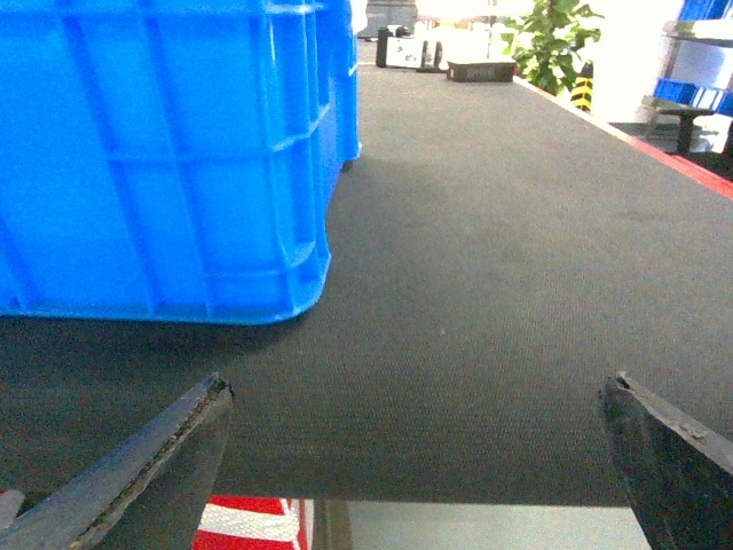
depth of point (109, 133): 18.1 cm
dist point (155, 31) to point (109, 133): 4.5 cm
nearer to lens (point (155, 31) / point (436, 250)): point (155, 31)
